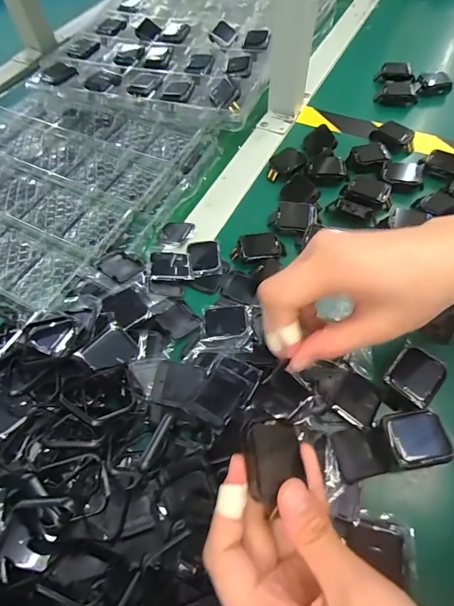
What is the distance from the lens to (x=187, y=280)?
0.34 meters

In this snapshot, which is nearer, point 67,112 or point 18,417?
point 18,417

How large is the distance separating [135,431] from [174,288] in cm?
13.3

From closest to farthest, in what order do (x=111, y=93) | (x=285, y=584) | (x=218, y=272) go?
(x=285, y=584), (x=218, y=272), (x=111, y=93)

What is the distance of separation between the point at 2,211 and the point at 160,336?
0.24 m

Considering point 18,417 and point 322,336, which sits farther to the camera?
point 18,417

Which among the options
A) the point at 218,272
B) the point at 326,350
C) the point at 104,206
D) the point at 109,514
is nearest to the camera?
the point at 326,350

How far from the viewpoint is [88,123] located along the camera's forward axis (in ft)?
1.54

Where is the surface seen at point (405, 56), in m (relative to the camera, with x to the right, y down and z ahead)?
(0.335, -0.463, 0.671)

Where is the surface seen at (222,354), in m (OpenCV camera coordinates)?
(-0.004, 0.042, 0.296)

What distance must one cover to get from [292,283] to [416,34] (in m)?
0.74

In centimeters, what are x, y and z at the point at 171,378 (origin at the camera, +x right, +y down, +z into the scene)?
(-4.4, 5.9, 28.4)

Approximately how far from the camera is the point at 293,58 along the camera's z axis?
44.0cm

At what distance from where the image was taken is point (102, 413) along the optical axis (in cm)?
27.5

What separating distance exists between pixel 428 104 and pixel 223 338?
455mm

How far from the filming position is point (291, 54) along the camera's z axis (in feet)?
1.43

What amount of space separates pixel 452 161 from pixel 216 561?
1.473 ft

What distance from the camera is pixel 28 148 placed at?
1.445ft

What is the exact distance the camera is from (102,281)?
0.32 m

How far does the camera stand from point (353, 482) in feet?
0.82

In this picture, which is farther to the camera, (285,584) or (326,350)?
(326,350)

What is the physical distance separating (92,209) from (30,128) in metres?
0.18

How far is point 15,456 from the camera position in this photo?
0.26 meters
